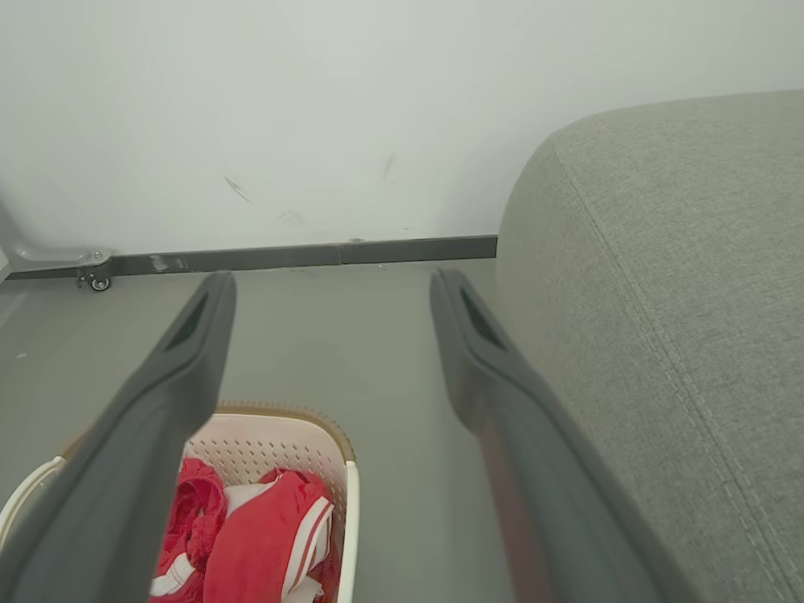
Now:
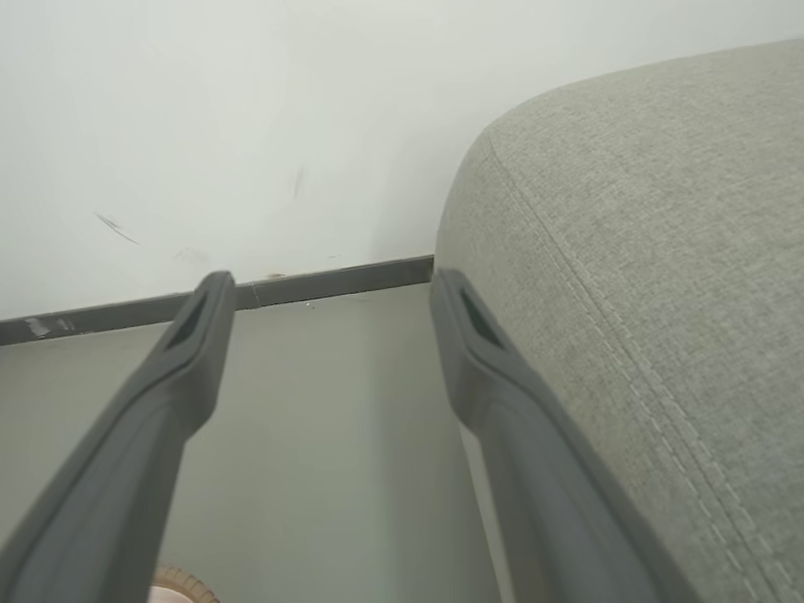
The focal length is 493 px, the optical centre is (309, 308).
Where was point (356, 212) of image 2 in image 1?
[434, 193]
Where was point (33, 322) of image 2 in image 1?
[156, 258]
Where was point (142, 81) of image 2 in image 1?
[280, 73]
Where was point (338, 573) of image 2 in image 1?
[397, 458]
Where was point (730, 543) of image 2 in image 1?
[642, 348]
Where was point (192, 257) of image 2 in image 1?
[293, 219]
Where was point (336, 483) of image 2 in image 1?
[399, 399]
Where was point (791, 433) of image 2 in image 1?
[680, 301]
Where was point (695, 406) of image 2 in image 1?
[639, 292]
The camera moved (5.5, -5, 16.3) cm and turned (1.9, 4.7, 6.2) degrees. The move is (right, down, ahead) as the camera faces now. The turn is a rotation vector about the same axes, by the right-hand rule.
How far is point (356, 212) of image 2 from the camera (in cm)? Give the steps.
In image 1: (434, 193)
Lens distortion: small
Corrected for the turn = (434, 193) rotated by (-1.9, -4.7, -6.2) degrees = (379, 201)
Parallax in x = 379 - 356 = 23 px
Pixels from centre = 379 - 309 = 70 px
Depth = (focal length · move right - pixels from centre · move ahead) / parallax = (493 · 5.5 - 70 · 16.3) / 23 = (2711.5 - 1141) / 23 = 1570.5 / 23 = 68.3 cm
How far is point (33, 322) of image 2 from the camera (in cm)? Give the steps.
In image 1: (156, 258)
Lens distortion: small
Corrected for the turn = (156, 258) rotated by (-1.9, -4.7, -6.2) degrees = (107, 293)
Parallax in x = 107 - 33 = 74 px
Pixels from centre = 107 - 309 = -202 px
Depth = (focal length · move right - pixels from centre · move ahead) / parallax = (493 · 5.5 - (-202) · 16.3) / 74 = (2711.5 - (-3292.6)) / 74 = 6004.1 / 74 = 81.1 cm
